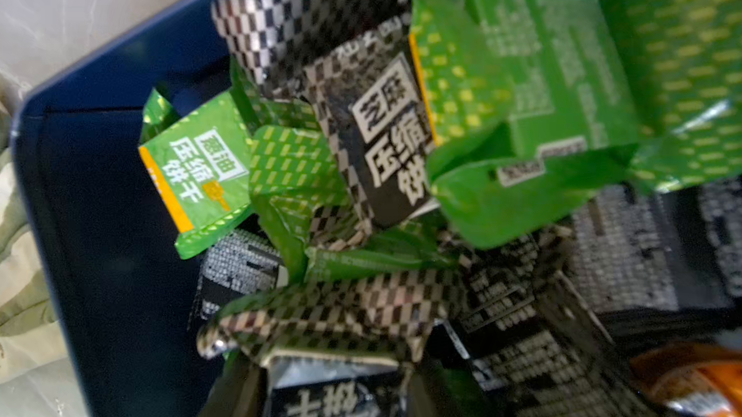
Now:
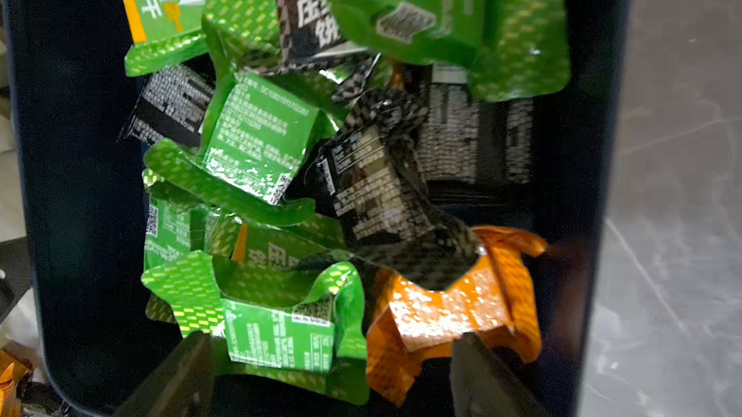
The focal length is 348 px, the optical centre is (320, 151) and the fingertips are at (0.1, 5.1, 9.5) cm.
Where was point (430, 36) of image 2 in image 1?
[574, 157]
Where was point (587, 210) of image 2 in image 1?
out of view
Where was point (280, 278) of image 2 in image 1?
out of view
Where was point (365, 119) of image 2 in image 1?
[488, 260]
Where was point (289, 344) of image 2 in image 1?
out of view
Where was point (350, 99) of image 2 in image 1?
[463, 245]
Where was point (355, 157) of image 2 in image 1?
[488, 314]
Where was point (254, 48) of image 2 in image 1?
[318, 206]
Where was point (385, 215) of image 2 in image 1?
[569, 404]
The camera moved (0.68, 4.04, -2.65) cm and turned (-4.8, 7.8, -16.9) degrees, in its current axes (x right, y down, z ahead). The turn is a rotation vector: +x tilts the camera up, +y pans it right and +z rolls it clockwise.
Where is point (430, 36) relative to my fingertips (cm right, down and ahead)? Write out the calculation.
In image 1: (574, 157)
Lens distortion: small
Corrected for the turn = (574, 157) rotated by (4.8, -7.8, 16.9) degrees = (500, 190)
Shift in y = 190 - 36 = 154 px
Pixels from centre = 190 - 151 = 39 px
Depth = (focal length * move down - pixels from centre * move ahead) / shift = (348 * 4.04 - 39 * (-2.65)) / 154 = (1405.92 - (-103.35)) / 154 = 1509.27 / 154 = 9.8 cm
Right of the camera ≈ 3.1 cm
Down from the camera ≈ -3.0 cm
Offset = (right, down, depth) - fingertips = (3.1, -3.0, 9.8) - (0.1, 5.1, 9.5) = (3.0, -8.1, 0.3) cm
Between the fingers? no
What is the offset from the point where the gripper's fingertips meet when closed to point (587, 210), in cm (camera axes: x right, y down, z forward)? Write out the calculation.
In image 1: out of view, so can't triangulate
Estimated depth ≈ 9.3 cm
Right of the camera = (x - centre x) * depth / focal length = (587 - 320) * 9.3 / 348 = 7.1 cm
Down from the camera = (y - centre y) * depth / focal length = (210 - 151) * 9.3 / 348 = 1.6 cm
Offset = (right, down, depth) - fingertips = (7.1, 1.6, 9.3) - (0.1, 5.1, 9.5) = (7.0, -3.5, -0.2) cm
Between the fingers? no
